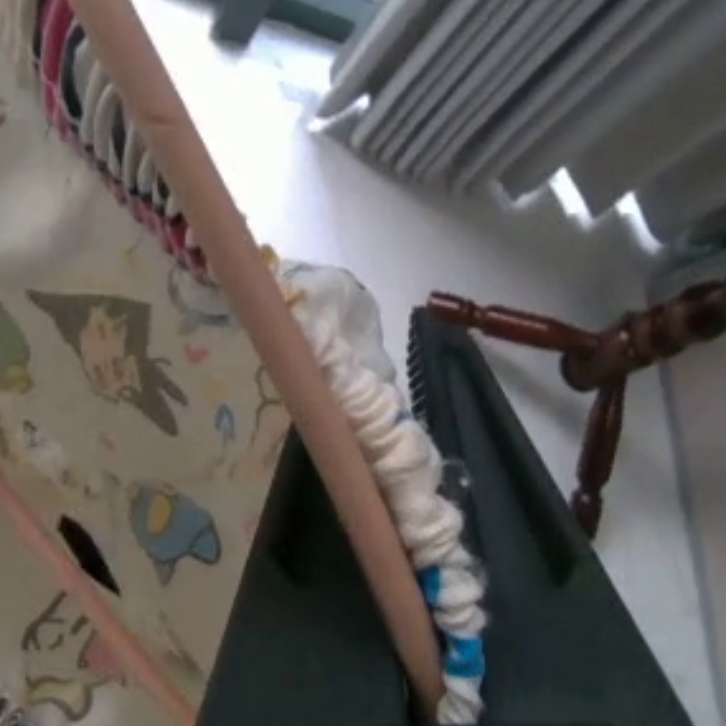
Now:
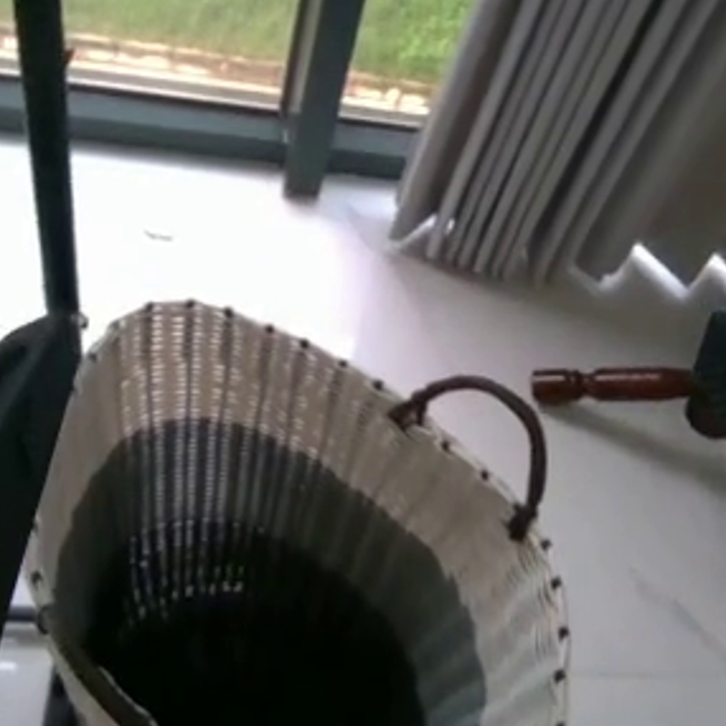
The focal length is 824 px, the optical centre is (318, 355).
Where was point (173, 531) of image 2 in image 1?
hidden
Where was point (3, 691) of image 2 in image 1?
out of view
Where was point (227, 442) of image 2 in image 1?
hidden
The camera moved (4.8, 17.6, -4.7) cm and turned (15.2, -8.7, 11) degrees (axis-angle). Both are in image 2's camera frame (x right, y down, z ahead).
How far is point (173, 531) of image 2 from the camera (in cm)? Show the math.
In image 1: hidden, so can't triangulate
Depth by eye ≈ 100.1 cm
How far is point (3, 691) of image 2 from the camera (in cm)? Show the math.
In image 1: out of view, so can't triangulate
Depth by eye ≈ 102.7 cm
